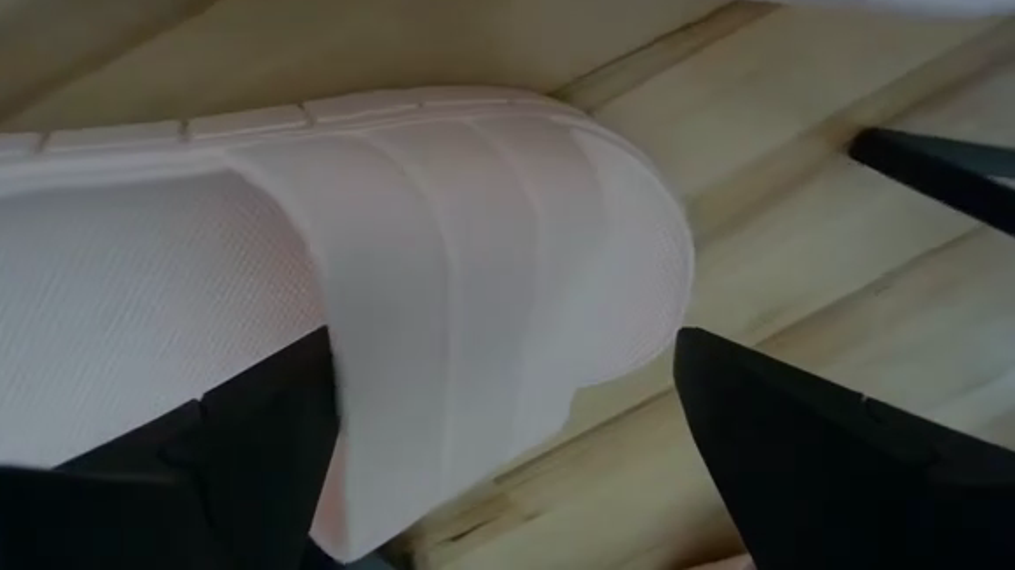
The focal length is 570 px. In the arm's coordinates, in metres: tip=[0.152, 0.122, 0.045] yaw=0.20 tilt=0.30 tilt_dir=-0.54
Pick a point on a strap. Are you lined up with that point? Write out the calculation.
Strap: pixel (475, 255)
Spot straight below the gripper: (493, 314)
Error right in the picture ≈ -0.004 m
Error up in the picture ≈ 0.015 m
Picture right, in the arm's axes = (cos(yaw), sin(yaw)) = (cos(0.20), sin(0.20)) = (0.980, 0.199)
Picture up, in the arm's axes = (-sin(yaw), cos(yaw)) = (-0.199, 0.980)
Move = error right × picture right + error up × picture up = -0.004 × (0.980, 0.199) + 0.015 × (-0.199, 0.980) = (-0.007, 0.014) m
Goal = tip + move = (0.152, 0.122) + (-0.007, 0.014) = (0.145, 0.136) m
Length of the move = √((-0.007)² + 0.014²) = 0.016 m
Lined up (within 0.02 m)? 0.016 < 0.02, so yes
